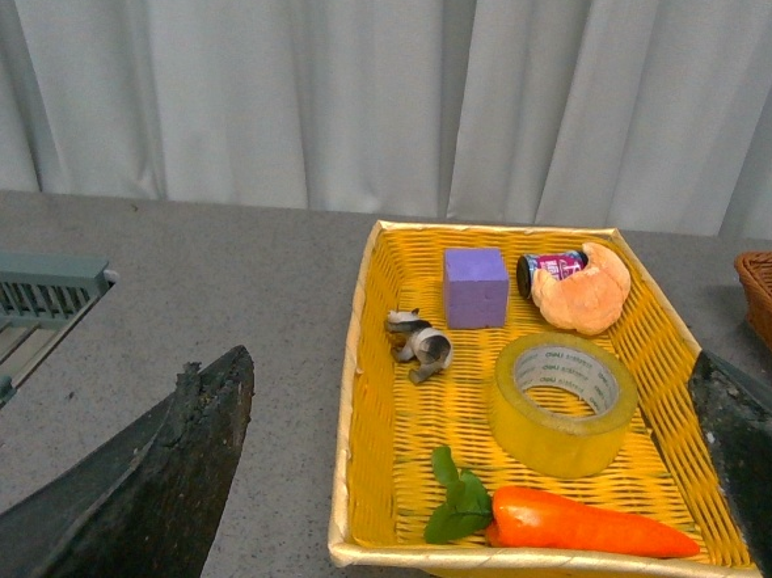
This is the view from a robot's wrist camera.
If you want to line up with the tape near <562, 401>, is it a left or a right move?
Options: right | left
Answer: right
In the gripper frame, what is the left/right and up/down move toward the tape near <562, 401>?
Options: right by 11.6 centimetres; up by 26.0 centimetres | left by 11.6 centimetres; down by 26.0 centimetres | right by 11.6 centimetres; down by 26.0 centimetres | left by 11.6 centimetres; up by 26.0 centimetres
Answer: right by 11.6 centimetres; down by 26.0 centimetres
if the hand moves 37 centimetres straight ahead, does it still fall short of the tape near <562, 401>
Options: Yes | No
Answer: No
